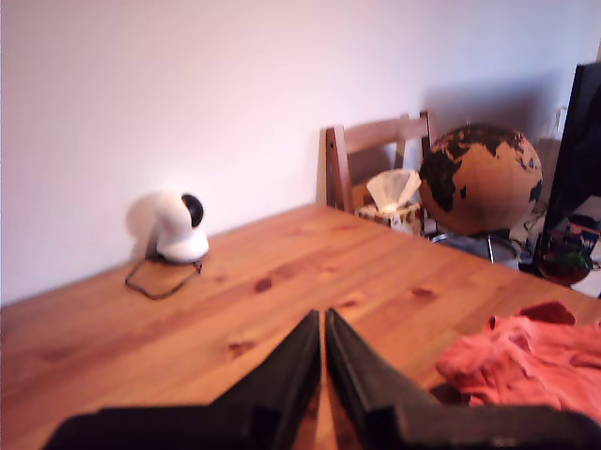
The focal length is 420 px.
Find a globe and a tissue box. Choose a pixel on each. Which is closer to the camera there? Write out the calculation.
Globe: pixel (480, 178), depth ≈ 89.2 cm
Tissue box: pixel (392, 202), depth ≈ 104.7 cm
Comparison: 89.2 < 104.7
Closer to the camera: globe
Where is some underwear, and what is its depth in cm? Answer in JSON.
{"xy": [526, 362], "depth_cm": 41.7}
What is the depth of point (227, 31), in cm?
74.5
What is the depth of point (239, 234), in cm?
85.5
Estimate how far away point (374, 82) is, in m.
1.035
